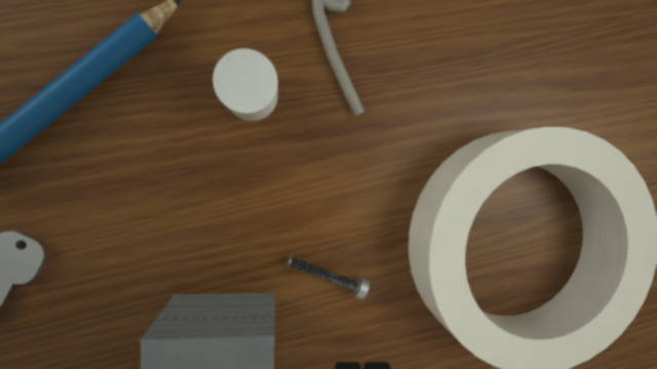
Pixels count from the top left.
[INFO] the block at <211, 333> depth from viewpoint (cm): 13
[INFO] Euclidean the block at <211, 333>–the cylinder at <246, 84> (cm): 9
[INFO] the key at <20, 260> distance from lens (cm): 15
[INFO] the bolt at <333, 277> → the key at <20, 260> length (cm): 13
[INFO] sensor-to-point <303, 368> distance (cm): 17
